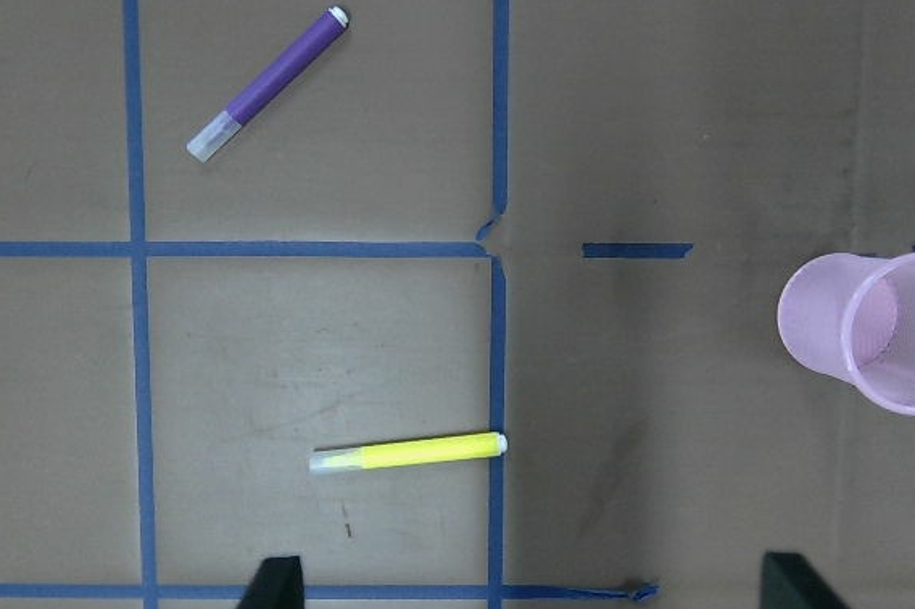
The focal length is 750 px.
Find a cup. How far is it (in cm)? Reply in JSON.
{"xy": [883, 331], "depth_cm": 50.1}
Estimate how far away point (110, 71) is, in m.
0.48
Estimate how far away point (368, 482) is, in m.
0.51
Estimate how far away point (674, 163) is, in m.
0.49
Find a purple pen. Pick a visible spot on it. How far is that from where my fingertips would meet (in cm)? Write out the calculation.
Where the fingertips would meet: at (535, 562), depth ≈ 16.0 cm
Purple pen: at (266, 86), depth ≈ 47.9 cm
Forward = object depth − fingertip depth = 47.9 − 16.0 = 31.9 cm
Right of the fingertips ≈ -14.9 cm
Down from the fingertips ≈ -19.0 cm
Straight-line distance = √(forward² + right² + down²) = √(31.9² + (-14.9)² + (-19.0)²) = 40.0 cm
